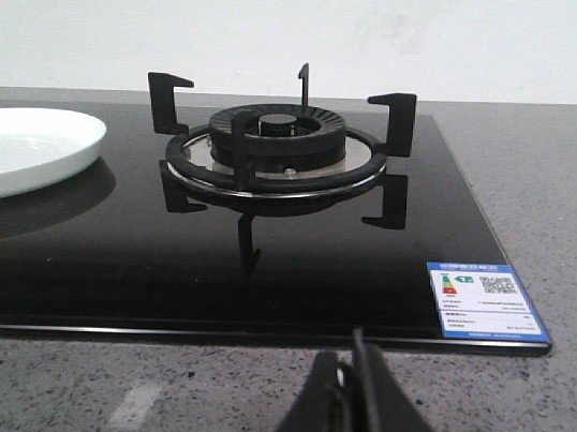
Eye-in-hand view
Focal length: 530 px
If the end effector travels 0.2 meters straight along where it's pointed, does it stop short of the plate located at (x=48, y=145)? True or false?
True.
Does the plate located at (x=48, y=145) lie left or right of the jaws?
Left.
